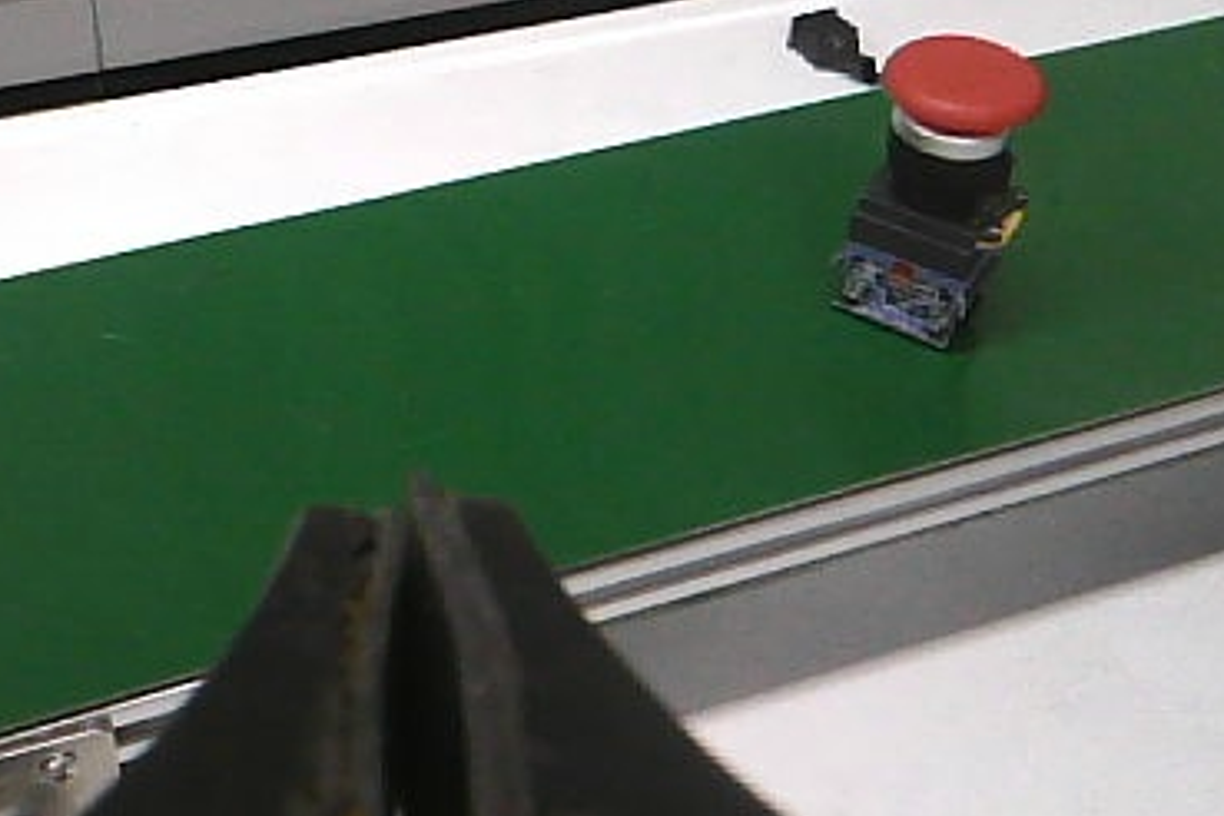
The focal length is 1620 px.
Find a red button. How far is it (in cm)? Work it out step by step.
Position in the image: (956, 81)
Opposite edges: (887, 84), (1043, 84)
Size in pixels = 1043 - 887 = 156 px
Real size ~ 3.6 cm
Depth = focal length * real size / size in pixels = 1620 * 3.6 / 156 = 37.4 cm
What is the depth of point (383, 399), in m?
0.425
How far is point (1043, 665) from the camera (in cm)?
43.9
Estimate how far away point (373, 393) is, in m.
0.427
